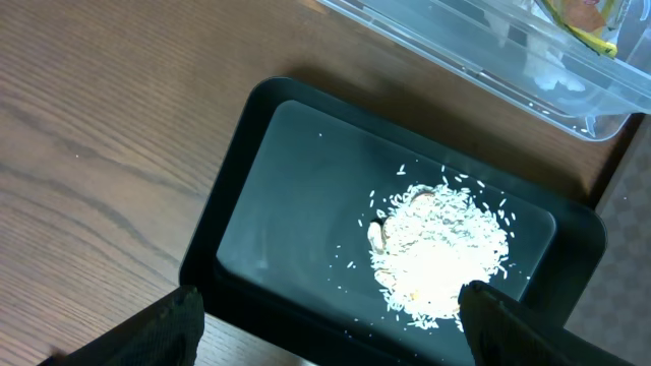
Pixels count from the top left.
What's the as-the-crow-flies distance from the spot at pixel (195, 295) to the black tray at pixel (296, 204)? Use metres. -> about 0.185 m
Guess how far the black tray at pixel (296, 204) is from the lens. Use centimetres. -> about 27.9 cm
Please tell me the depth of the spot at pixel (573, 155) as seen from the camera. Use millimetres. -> about 260 mm
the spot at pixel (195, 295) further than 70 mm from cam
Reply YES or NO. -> YES
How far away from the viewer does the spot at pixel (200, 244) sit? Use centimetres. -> about 25.9 cm
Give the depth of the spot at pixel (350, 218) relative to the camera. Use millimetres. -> about 275 mm
